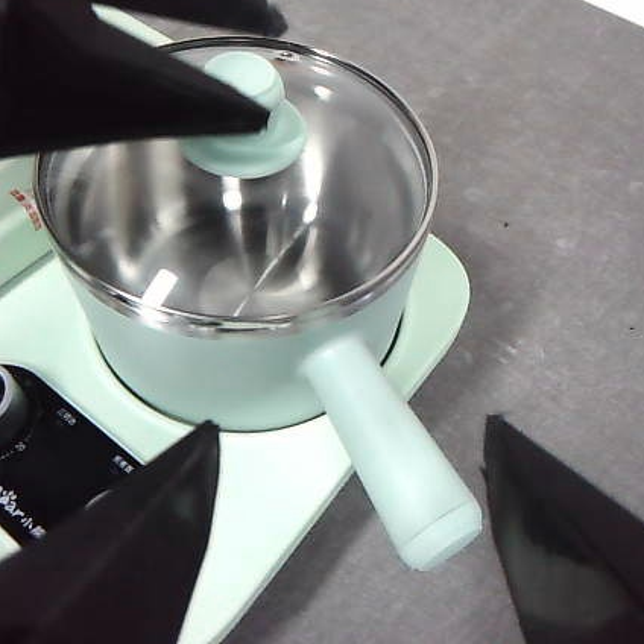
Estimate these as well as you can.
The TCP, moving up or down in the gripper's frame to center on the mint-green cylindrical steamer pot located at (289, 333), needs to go 0.033 meters down.
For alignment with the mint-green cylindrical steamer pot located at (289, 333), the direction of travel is left.
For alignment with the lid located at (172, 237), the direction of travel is left.
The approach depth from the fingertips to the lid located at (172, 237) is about 0.150 meters.
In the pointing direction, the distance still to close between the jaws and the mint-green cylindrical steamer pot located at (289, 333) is 0.113 meters.
